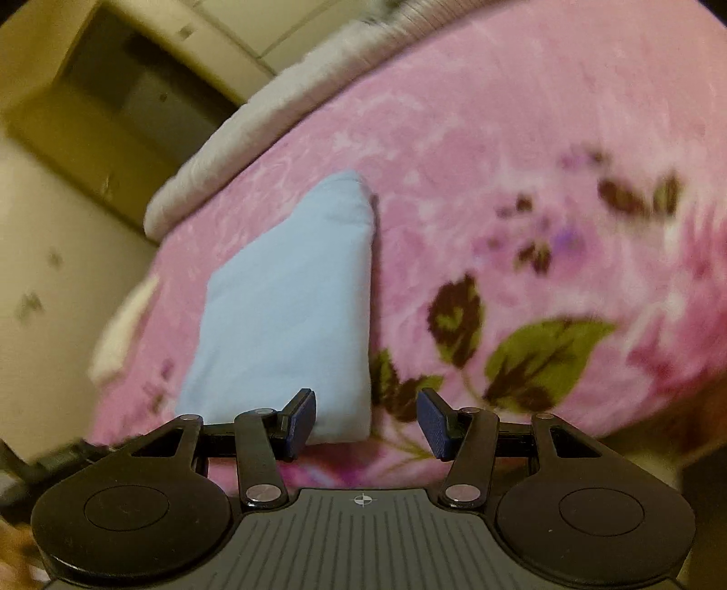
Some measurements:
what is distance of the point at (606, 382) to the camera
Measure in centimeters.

13.7 cm

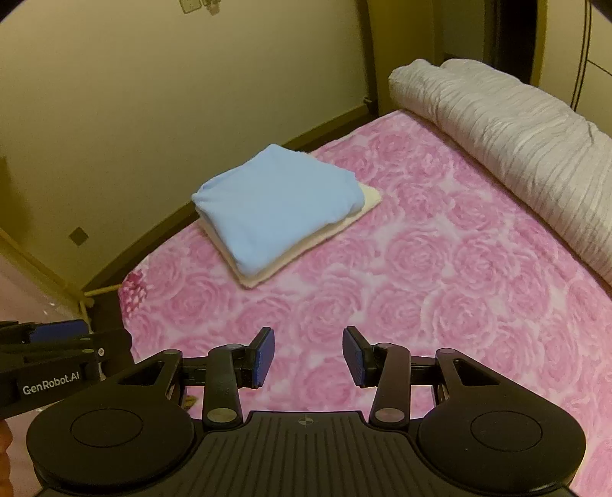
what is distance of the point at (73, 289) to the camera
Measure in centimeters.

103.6 cm

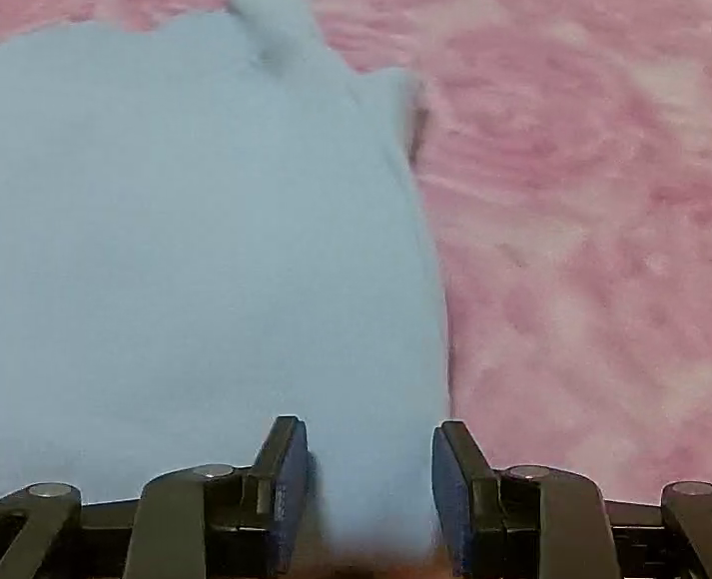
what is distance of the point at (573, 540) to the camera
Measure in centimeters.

7.9 cm

